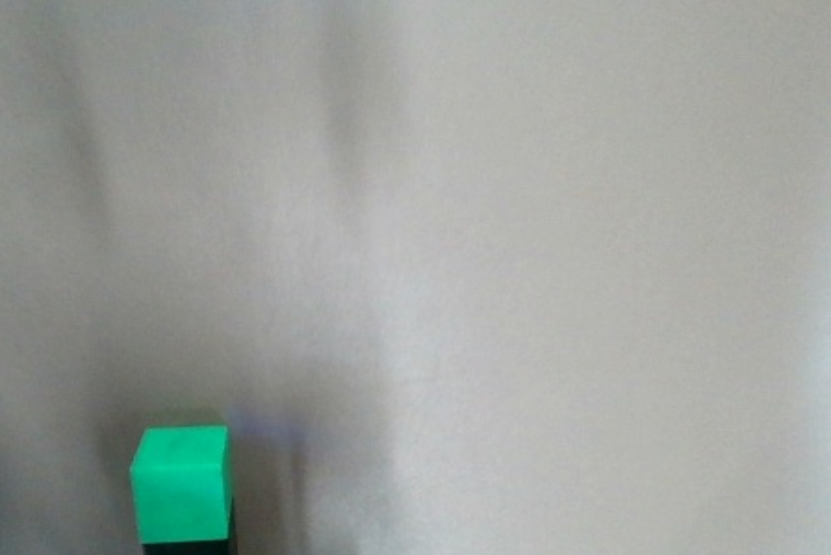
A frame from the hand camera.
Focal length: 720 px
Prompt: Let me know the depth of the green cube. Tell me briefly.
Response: 250mm from the camera.

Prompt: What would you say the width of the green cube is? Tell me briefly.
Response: Just about 33mm.

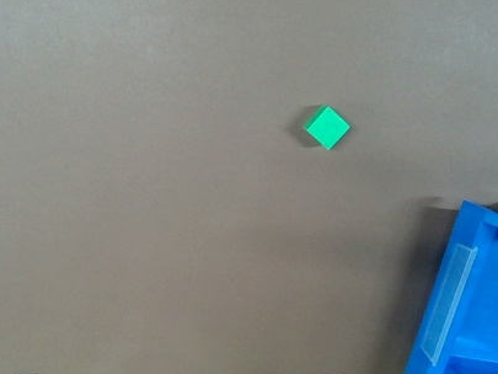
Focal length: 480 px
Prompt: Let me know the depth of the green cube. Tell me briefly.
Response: 529mm from the camera.

